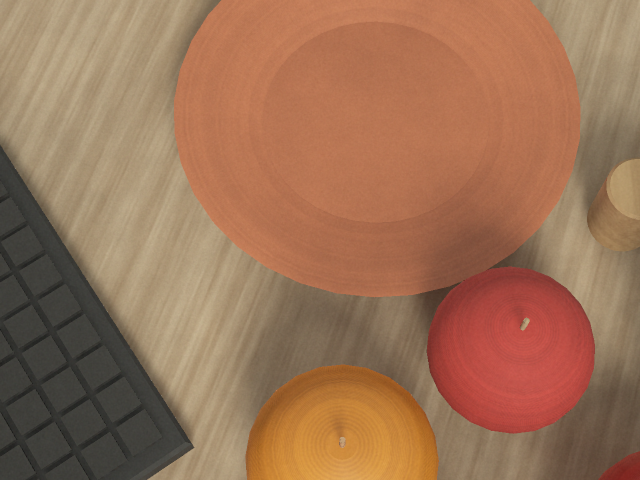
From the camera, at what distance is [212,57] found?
56.0cm

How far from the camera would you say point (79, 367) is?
1.630 feet

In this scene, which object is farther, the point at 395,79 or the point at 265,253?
the point at 395,79

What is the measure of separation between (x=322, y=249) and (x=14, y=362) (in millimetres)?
159

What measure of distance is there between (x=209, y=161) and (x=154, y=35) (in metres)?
0.095

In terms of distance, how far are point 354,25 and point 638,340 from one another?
0.750ft

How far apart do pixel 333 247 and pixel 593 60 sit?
185 mm

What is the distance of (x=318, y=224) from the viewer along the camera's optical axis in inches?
20.96

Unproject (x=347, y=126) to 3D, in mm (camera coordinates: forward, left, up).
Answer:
(557, -15, 61)

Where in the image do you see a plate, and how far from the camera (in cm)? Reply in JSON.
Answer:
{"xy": [377, 135], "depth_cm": 55.5}

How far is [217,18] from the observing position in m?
0.566

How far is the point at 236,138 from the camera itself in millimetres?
549

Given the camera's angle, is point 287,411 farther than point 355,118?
No

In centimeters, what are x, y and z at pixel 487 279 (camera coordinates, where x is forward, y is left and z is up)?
(46.5, -7.5, -1.8)

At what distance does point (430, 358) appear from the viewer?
47.2cm

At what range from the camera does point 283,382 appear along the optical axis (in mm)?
510

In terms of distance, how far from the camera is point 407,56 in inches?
22.53
